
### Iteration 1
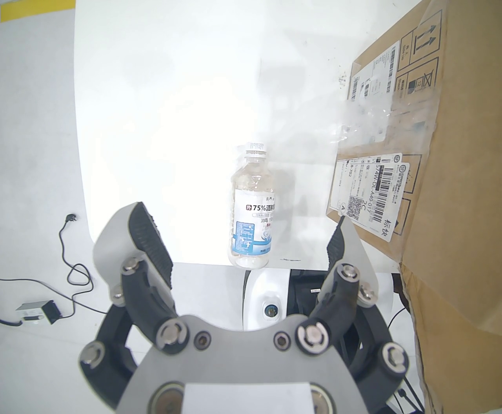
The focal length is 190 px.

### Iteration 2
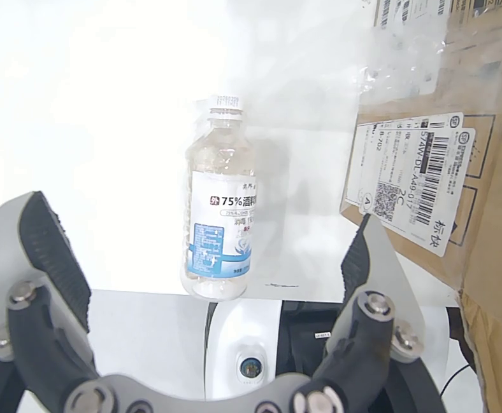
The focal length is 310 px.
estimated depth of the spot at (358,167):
30.2 centimeters
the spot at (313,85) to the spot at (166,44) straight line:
14.3 centimeters
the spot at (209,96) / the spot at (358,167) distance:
15.6 centimeters
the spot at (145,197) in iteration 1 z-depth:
30.8 centimeters
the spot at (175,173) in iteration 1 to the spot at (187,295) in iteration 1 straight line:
96.3 centimeters

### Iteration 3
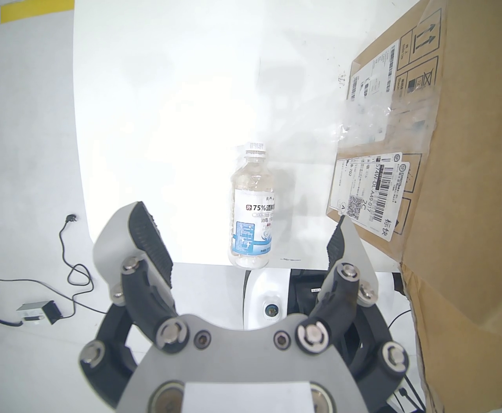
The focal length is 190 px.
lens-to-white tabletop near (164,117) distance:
27.8 centimeters
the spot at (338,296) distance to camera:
7.4 centimeters
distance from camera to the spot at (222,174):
30.0 centimeters

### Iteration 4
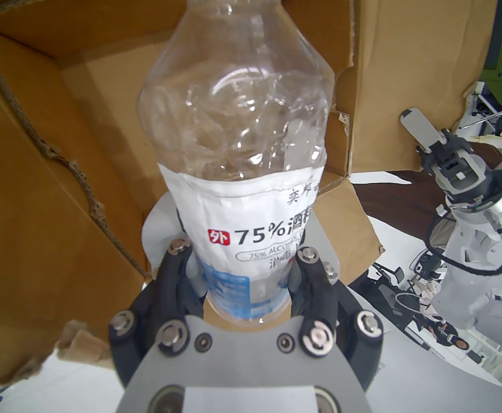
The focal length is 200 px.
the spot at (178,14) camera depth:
20.4 centimeters
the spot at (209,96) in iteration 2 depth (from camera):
28.5 centimeters
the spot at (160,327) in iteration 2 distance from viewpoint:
102.5 centimeters
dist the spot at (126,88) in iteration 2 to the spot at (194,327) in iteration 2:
94.6 centimeters
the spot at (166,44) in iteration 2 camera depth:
26.7 centimeters
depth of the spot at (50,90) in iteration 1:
80.4 centimeters
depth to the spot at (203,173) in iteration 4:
6.4 centimeters
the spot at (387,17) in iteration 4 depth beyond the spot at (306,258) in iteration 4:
8.4 centimeters
